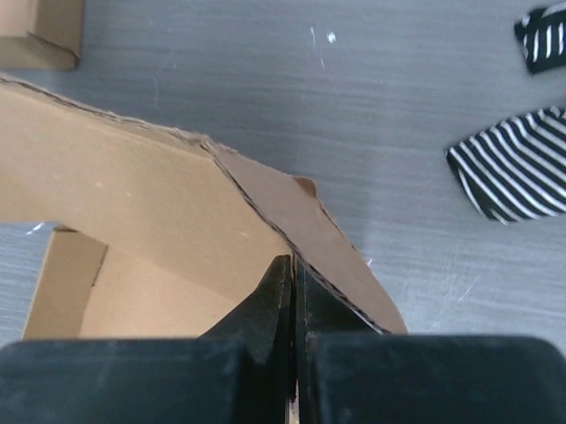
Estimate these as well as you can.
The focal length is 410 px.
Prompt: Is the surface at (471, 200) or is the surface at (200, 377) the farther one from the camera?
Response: The more distant is the surface at (471, 200).

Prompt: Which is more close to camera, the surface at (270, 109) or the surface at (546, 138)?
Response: The surface at (546, 138) is nearer the lens.

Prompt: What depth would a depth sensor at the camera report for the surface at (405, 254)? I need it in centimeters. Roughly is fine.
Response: I'd say 37 cm.

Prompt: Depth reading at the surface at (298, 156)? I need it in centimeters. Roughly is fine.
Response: 39 cm from the camera.

